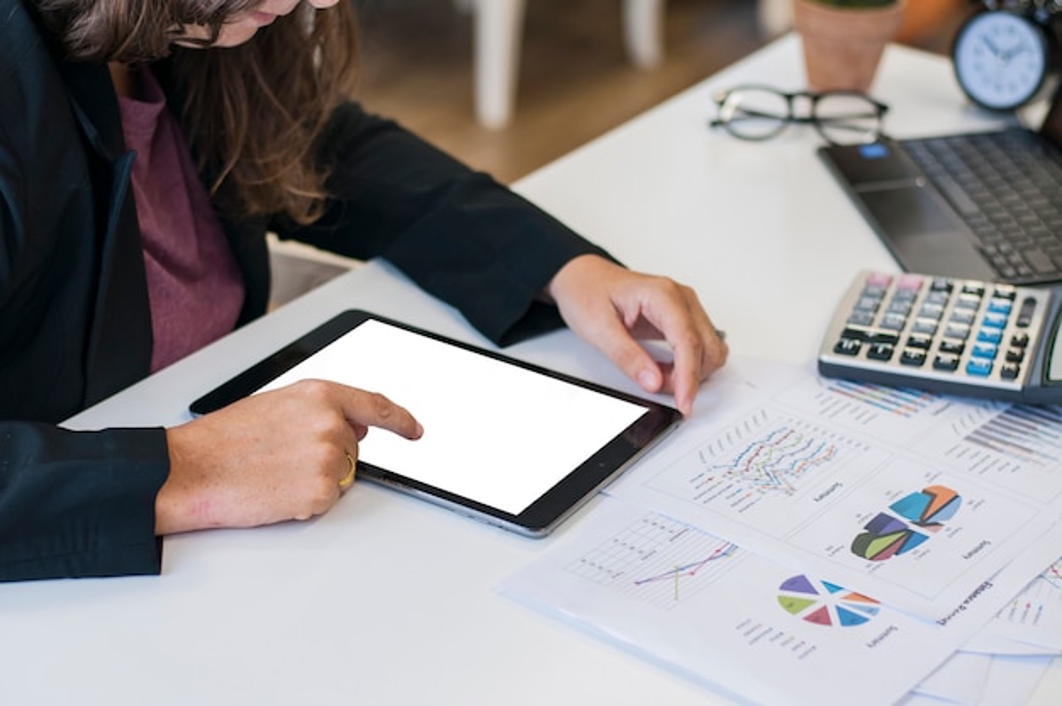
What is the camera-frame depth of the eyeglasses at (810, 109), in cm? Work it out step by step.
Edge pixels: (715, 110), (884, 118)
Real span across the view: about 17.8 cm
Apparent span = sqrt((884 - 715)^2 + (118 - 110)^2) = 169 px
Focal length: about 1370 px
Depth = focal length * real span / apparent span = 1370 * 17.8 / 169 = 144.3 cm
